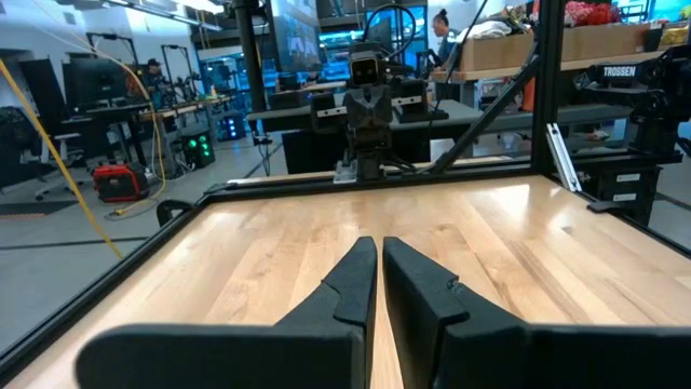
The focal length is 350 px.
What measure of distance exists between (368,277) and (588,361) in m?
0.048

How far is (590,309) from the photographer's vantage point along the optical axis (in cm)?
34.9

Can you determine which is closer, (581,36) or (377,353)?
(377,353)

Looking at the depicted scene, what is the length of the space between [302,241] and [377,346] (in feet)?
0.860

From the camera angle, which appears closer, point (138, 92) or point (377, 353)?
point (377, 353)

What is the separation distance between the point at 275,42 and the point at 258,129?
0.949 ft

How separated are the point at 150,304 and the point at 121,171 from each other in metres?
4.266

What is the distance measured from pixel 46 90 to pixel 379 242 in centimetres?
551.9

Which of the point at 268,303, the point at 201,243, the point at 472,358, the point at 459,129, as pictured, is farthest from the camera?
the point at 459,129

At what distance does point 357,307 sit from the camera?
65 millimetres

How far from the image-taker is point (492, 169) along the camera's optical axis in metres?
0.757

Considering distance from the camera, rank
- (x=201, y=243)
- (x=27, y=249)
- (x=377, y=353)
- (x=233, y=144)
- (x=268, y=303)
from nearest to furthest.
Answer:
1. (x=377, y=353)
2. (x=268, y=303)
3. (x=201, y=243)
4. (x=27, y=249)
5. (x=233, y=144)

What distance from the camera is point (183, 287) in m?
0.465

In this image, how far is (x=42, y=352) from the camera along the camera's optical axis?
37.1 centimetres

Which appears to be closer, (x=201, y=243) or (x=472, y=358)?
(x=472, y=358)

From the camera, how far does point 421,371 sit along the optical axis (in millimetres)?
77

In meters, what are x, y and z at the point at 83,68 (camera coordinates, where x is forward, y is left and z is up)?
(4.149, 3.175, 1.564)

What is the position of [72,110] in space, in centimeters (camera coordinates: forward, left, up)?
(418.6, 333.4, 106.8)

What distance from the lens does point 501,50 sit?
2165 millimetres

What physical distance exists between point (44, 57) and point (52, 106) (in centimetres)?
60.8

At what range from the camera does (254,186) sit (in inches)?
32.62

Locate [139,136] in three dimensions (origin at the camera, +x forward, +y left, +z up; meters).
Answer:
(4.567, 2.743, 0.819)

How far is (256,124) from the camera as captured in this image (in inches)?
47.23
